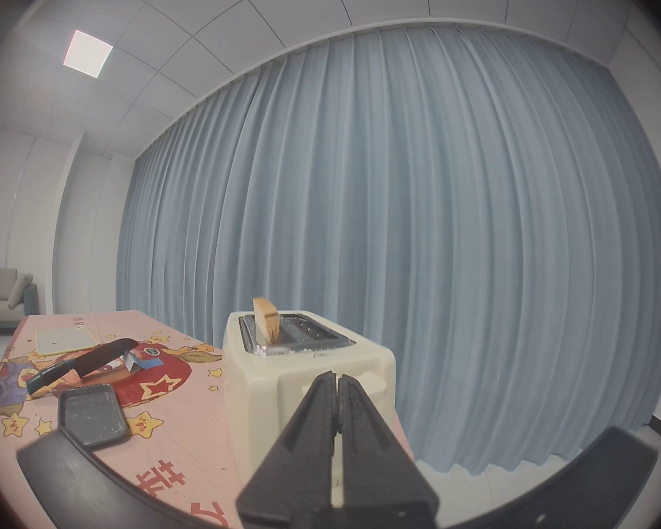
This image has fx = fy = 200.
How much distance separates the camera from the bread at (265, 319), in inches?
6.4 in
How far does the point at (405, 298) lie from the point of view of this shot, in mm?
798 mm
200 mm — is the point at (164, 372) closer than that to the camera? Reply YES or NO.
NO
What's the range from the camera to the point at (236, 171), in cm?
120.2 cm
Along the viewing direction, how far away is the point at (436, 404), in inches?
27.6 in
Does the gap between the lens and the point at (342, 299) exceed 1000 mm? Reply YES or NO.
NO
